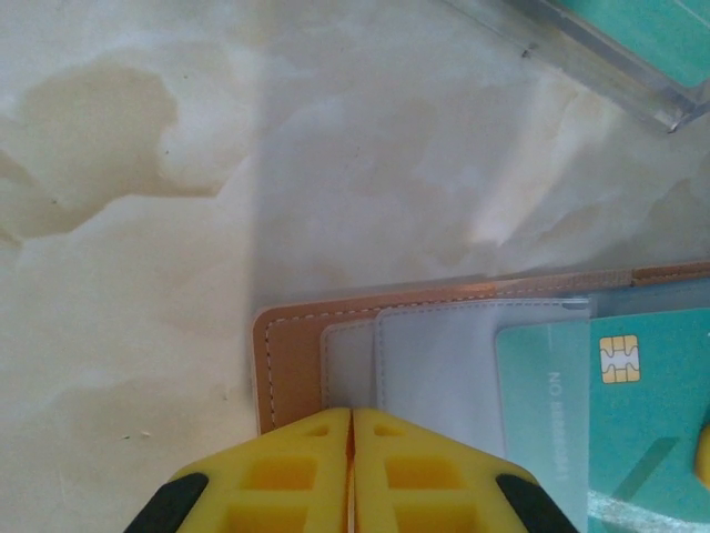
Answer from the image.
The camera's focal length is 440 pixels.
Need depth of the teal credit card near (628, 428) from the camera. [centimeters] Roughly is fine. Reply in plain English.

From the viewpoint of this photo, the teal credit card near (628, 428) is 11 cm away.

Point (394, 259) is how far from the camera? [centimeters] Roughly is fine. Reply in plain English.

Point (394, 259) is at a depth of 10 cm.

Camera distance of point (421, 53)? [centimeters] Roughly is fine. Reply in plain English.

In this image, the depth of point (421, 53) is roughly 10 cm.

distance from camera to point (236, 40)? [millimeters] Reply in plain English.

The camera sees point (236, 40) at a depth of 85 mm.

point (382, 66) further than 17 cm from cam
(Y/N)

N

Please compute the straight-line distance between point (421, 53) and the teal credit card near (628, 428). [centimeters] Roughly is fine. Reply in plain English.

A straight line from point (421, 53) to the teal credit card near (628, 428) would be 11 cm long.

